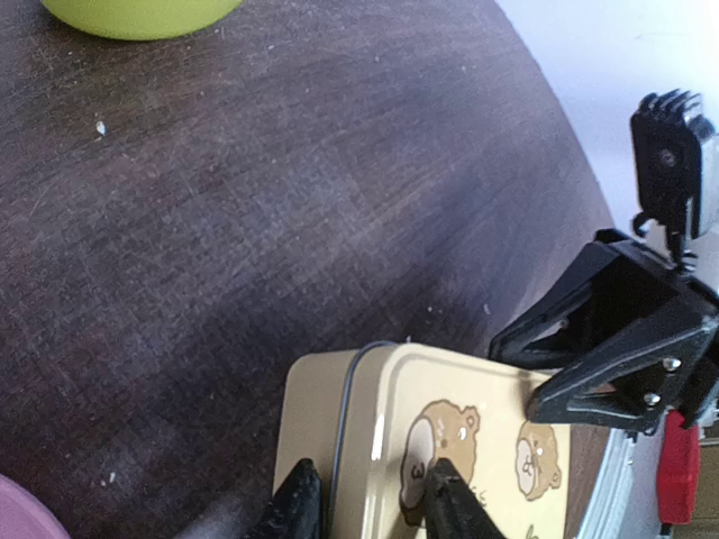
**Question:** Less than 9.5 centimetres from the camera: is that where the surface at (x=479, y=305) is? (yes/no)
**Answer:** No

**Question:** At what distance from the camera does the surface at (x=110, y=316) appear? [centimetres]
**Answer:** About 9.5 centimetres

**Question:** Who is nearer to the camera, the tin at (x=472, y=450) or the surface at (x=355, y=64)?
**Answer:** The tin at (x=472, y=450)

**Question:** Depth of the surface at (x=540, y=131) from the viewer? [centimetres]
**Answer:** About 34.5 centimetres

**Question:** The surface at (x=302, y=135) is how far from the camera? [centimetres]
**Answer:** About 15.4 centimetres

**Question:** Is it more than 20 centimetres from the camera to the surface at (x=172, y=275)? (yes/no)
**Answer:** No

